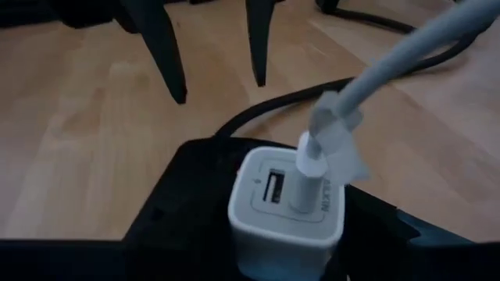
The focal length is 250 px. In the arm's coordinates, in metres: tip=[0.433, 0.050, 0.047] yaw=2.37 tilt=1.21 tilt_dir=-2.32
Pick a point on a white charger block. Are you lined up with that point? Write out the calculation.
White charger block: at (285, 207)
Spot straight below the gripper: (276, 240)
Offset right in the picture ~ 0.002 m
Offset up in the picture ~ -0.026 m (measured parallel to the ground, though from here the point appears above the landing spot)
Picture right, in the arm's axes = (cos(yaw), sin(yaw)) = (cos(2.37), sin(2.37)) = (-0.717, 0.697)
Picture up, in the arm's axes = (-sin(yaw), cos(yaw)) = (-0.697, -0.717)
Move = offset right * picture right + offset up * picture up = 0.002 * (-0.717, 0.697) + (-0.026) * (-0.697, -0.717) = (0.017, 0.020) m
Target = tip + move = (0.433, 0.050) + (0.017, 0.020) = (0.450, 0.070) m
Length of the move = sqrt(0.017**2 + 0.020**2) = 0.026 m
Lined up (within 0.02 m)? 0.026 >= 0.02, so no
